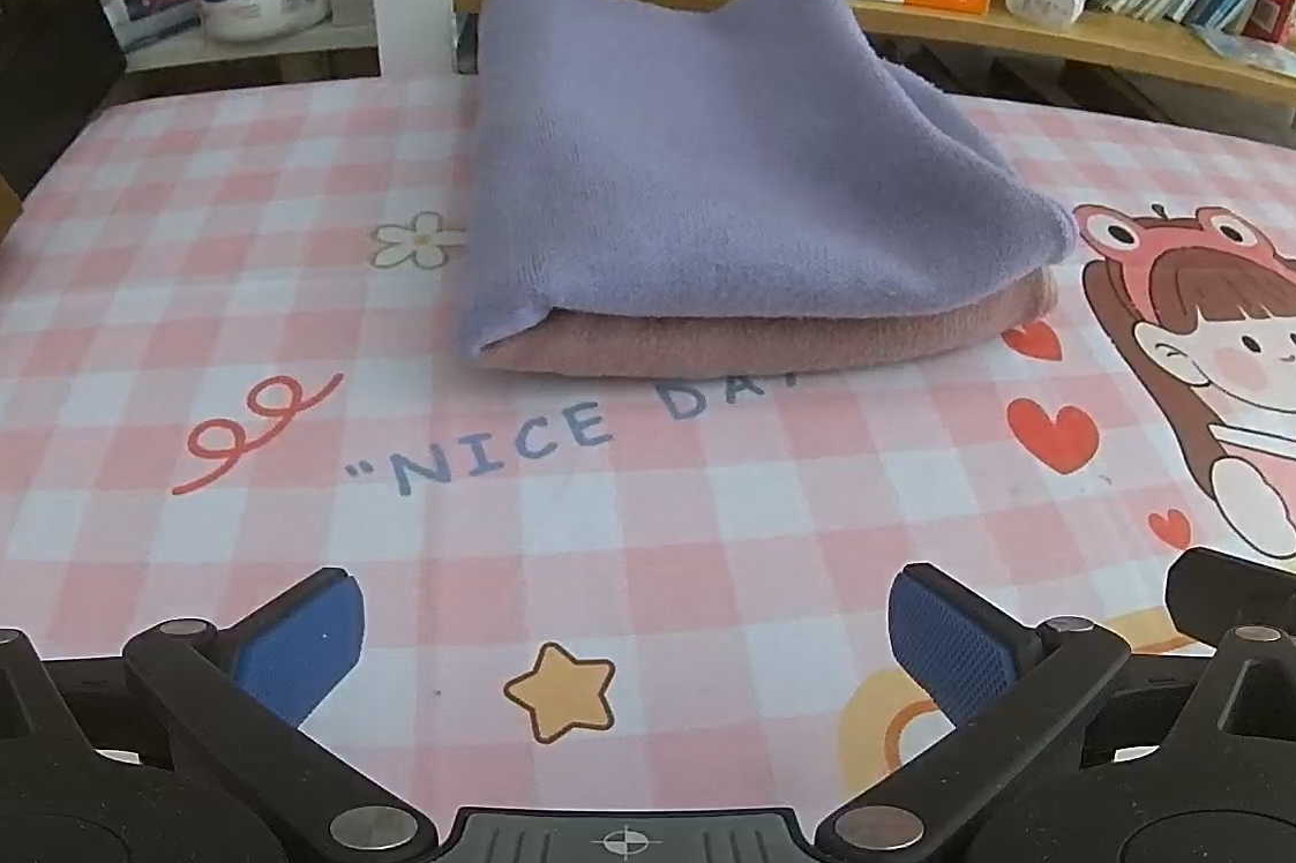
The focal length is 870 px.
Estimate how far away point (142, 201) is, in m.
0.33
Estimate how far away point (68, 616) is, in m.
0.19
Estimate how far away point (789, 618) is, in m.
0.20
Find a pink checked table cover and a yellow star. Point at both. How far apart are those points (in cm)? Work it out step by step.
Pink checked table cover: pixel (200, 391), depth: about 25.1 cm
Yellow star: pixel (566, 693), depth: about 18.8 cm
Offset across the image: about 13.9 cm
Depth offset = 25.1 - 18.8 = 6.3 cm
Straight-line distance = sqrt(offset across the image^2 + depth offset^2) = sqrt(13.9^2 + 6.3^2) = 15.3 cm
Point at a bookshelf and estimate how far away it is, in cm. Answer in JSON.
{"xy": [1117, 43], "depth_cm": 45.4}
